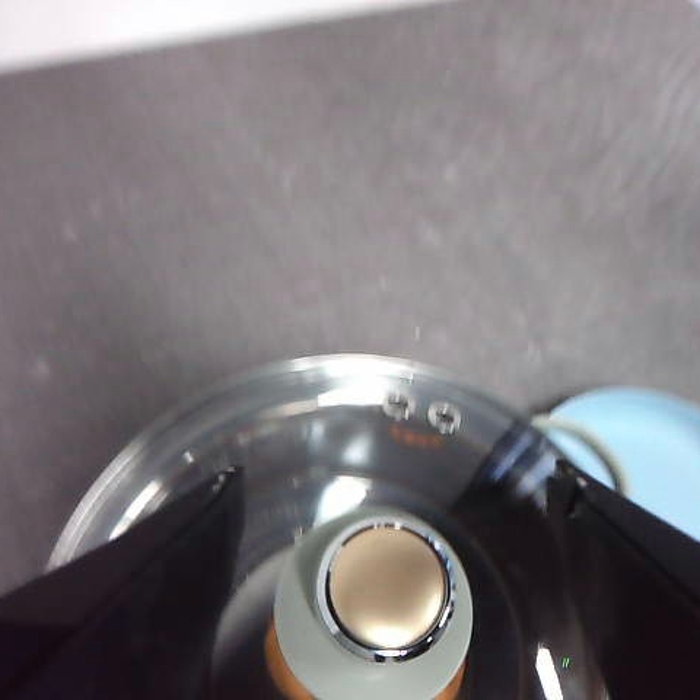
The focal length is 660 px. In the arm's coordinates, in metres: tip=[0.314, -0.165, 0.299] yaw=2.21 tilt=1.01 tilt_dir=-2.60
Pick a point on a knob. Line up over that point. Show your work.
Knob: at (388, 588)
Going straight down, the gripper lands at: (356, 614)
Offset right in the image ≈ 0.010 m
Offset up in the image ≈ 0.008 m
Image right, in the arm's axes = (cos(yaw), sin(yaw)) = (cos(2.21), sin(2.21)) = (-0.597, 0.803)
Image up, in the arm's axes = (-sin(yaw), cos(yaw)) = (-0.803, -0.597)
Move = offset right × image right + offset up × image up = 0.010 × (-0.597, 0.803) + 0.008 × (-0.803, -0.597) = (-0.012, 0.003) m
Goal = tip + move = (0.314, -0.165) + (-0.012, 0.003) = (0.302, -0.162) m
Length of the move = √((-0.012)² + 0.003²) = 0.012 m
Lined up to begin with (within 0.02 m)? 0.012 < 0.02, so yes
